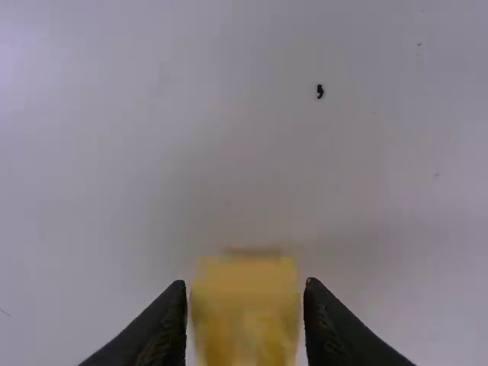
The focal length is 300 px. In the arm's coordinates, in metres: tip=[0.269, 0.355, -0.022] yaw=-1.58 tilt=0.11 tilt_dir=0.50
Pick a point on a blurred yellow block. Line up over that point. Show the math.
Blurred yellow block: pixel (245, 312)
Spot straight below the gripper: (247, 296)
Error right in the image: about 0.000 m
Error up in the image: about 0.006 m (as if seen from straight overhead; perspective puts the point's pixel below the landing spot)
Image right, in the arm's axes = (cos(yaw), sin(yaw)) = (cos(-1.58), sin(-1.58)) = (-0.009, -1.000)
Image up, in the arm's axes = (-sin(yaw), cos(yaw)) = (1.000, -0.009)
Move = error right * image right + error up * image up = 0.000 * (-0.009, -1.000) + 0.006 * (1.000, -0.009) = (0.006, 0.000) m
Target = tip + move = (0.269, 0.355) + (0.006, 0.000) = (0.275, 0.355) m
Length of the move = sqrt(0.006^2 + 0.000^2) = 0.006 m
Lined up before moving (within 0.02 m)? 0.006 < 0.02, so yes
